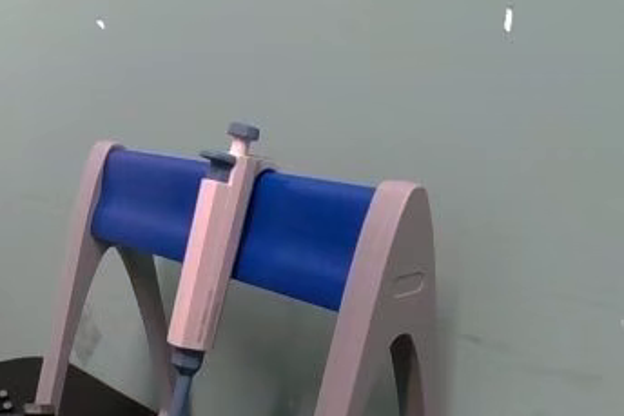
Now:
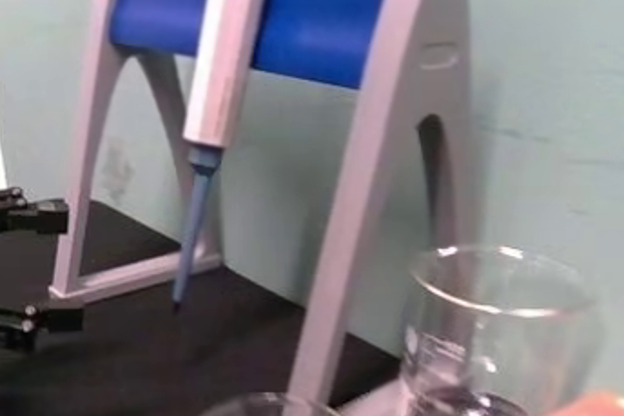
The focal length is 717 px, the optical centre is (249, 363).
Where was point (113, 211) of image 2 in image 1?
[81, 373]
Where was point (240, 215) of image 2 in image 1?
[210, 387]
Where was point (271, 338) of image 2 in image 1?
out of view
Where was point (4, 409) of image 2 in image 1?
out of view
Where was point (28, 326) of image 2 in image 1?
out of view
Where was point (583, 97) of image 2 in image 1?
[536, 314]
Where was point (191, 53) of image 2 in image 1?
[172, 258]
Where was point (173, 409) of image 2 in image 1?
out of view
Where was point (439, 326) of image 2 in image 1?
out of view
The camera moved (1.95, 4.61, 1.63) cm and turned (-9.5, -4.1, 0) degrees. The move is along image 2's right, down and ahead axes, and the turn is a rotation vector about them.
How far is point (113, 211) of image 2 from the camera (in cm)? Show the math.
In image 1: (81, 373)
Lens distortion: small
With the camera's turn undone = (81, 373) rotated by (9.5, 4.1, 0) degrees = (133, 254)
Disparity in y = 254 - 211 = 43 px
Pixels from centre = 254 - 363 = -109 px
Depth = (focal length · move down - pixels from centre · move ahead) / disparity = (717 · 4.61 - (-109) · 1.63) / 43 = (3305.37 - (-177.67)) / 43 = 3483.04 / 43 = 81.0 cm
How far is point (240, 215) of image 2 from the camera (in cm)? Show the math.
In image 1: (210, 387)
Lens distortion: small
With the camera's turn undone = (210, 387) rotated by (9.5, 4.1, 0) degrees = (261, 268)
Disparity in y = 268 - 215 = 53 px
Pixels from centre = 268 - 363 = -95 px
Depth = (focal length · move down - pixels from centre · move ahead) / disparity = (717 · 4.61 - (-95) · 1.63) / 53 = (3305.37 - (-154.85)) / 53 = 3460.22 / 53 = 65.3 cm
